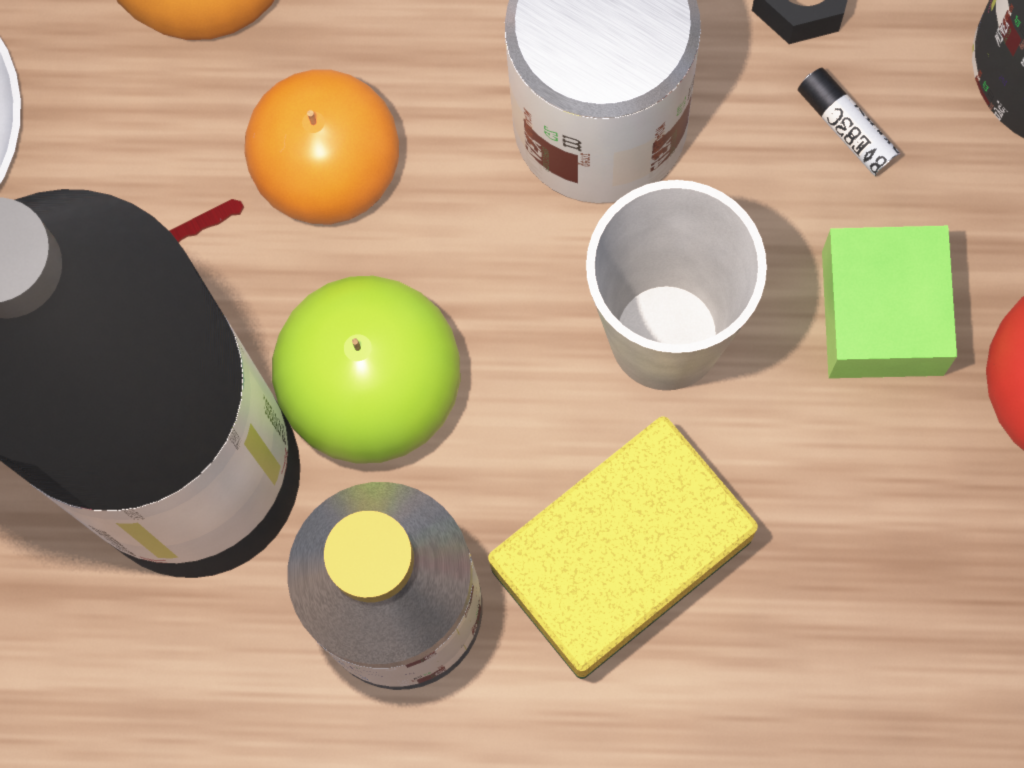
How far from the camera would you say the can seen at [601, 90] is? That's 806 mm.
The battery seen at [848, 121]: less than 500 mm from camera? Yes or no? no
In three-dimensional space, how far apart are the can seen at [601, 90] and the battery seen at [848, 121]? 143 mm
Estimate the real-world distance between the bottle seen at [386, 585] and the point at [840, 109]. The distance is about 306 mm.
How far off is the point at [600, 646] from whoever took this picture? The point at [600, 646] sits about 834 mm away.
